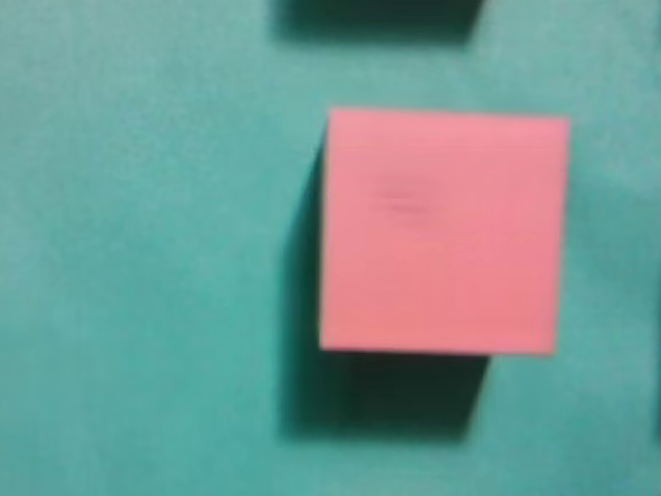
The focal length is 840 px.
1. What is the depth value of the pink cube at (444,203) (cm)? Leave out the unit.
10.8
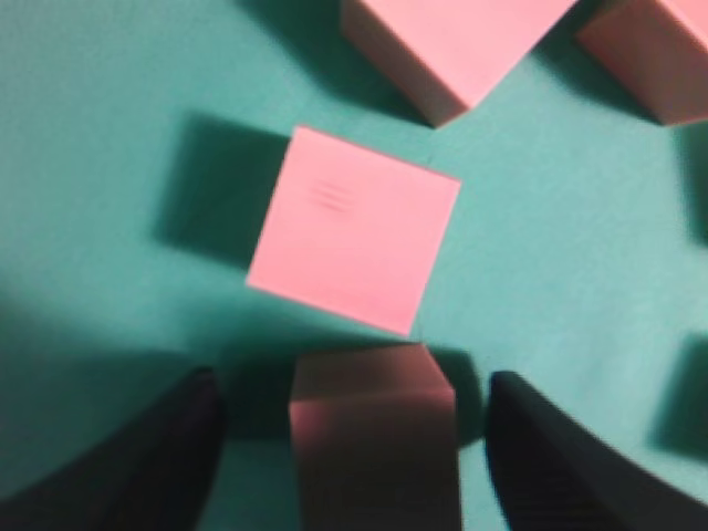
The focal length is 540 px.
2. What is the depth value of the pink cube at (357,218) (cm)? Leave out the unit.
9.4
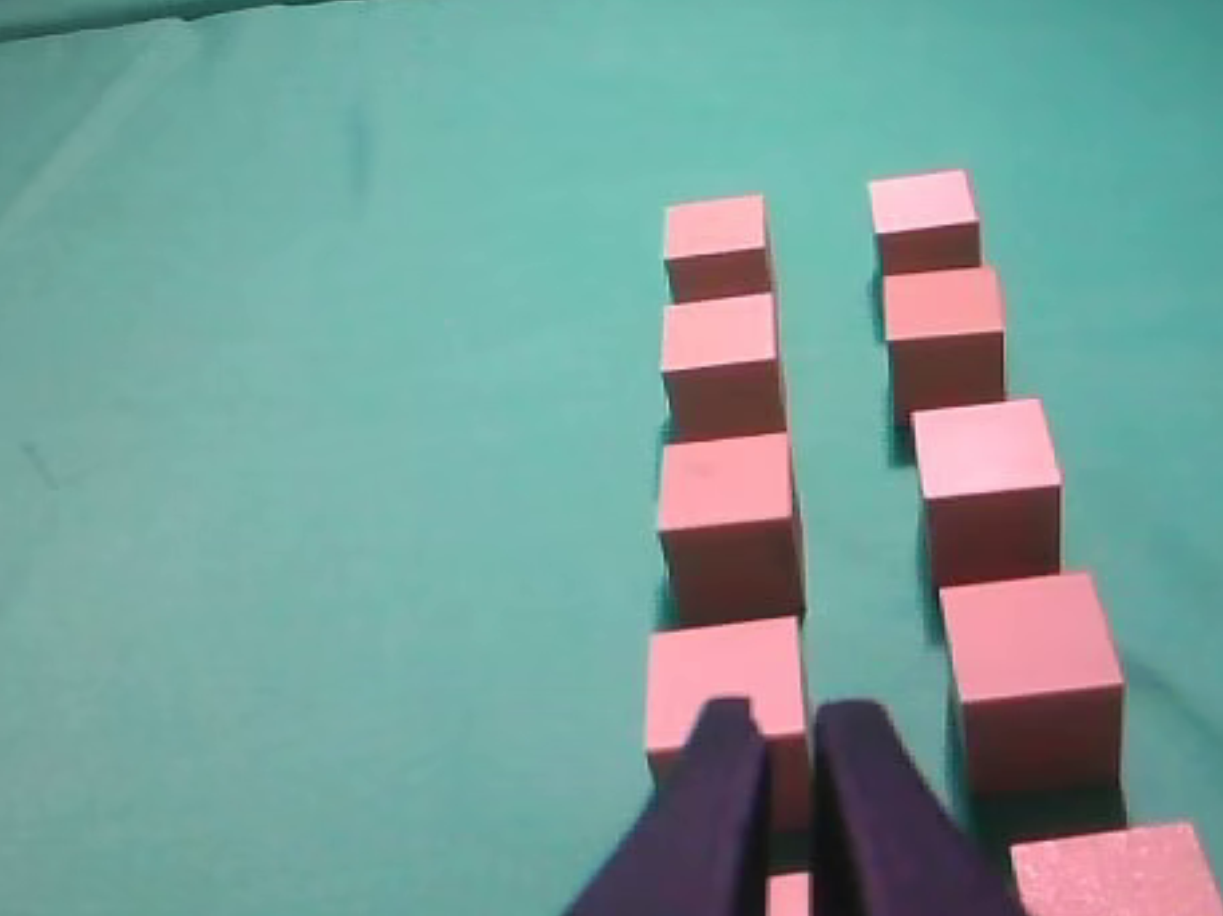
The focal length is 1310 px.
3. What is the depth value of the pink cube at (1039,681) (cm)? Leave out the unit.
23.6
